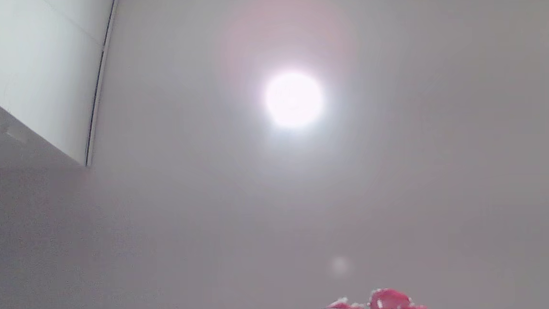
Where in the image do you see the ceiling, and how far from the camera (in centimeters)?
(432, 193), 91 cm
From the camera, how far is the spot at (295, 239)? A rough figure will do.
It's 92 cm away.
